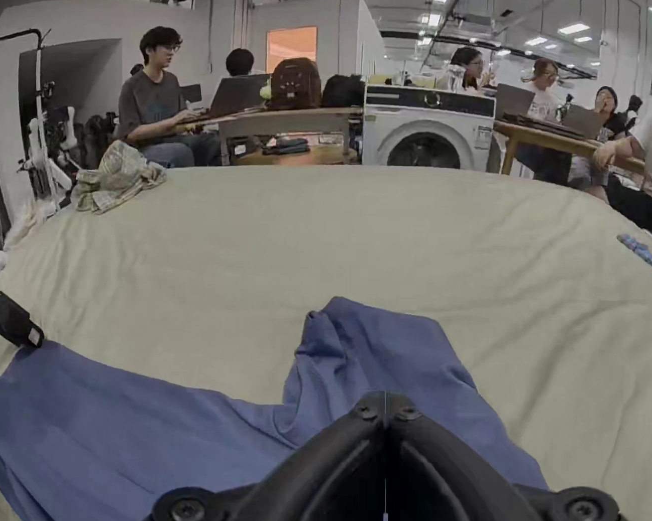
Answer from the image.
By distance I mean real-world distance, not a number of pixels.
[request] How far is the point at column 425, row 39 located from the point at column 611, row 229?
[reply] Approx. 735.0cm.
[request] camera to the point at column 525, row 272 distance pls
[reply] Approx. 32.8cm.
[request] distance between the point at column 263, row 310 and the point at column 440, row 52?
[reply] Approx. 774.0cm.
